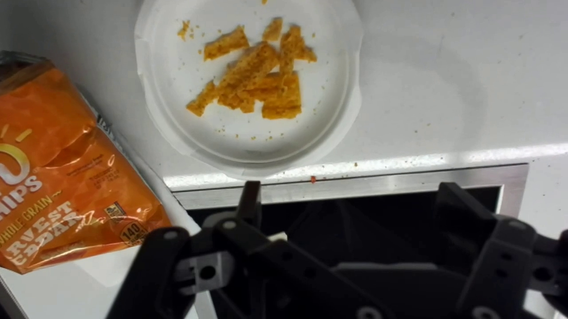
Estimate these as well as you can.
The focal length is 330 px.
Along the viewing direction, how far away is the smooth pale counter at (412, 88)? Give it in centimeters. About 22.2 centimeters from the camera.
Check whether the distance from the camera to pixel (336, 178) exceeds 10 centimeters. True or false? true
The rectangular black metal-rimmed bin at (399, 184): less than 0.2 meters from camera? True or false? false
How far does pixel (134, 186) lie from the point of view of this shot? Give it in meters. I'd estimate 0.242 meters.
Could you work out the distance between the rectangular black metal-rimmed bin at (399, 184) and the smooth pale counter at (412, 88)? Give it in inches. I get 3.0 inches.
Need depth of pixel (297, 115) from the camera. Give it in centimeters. About 23.3 centimeters.
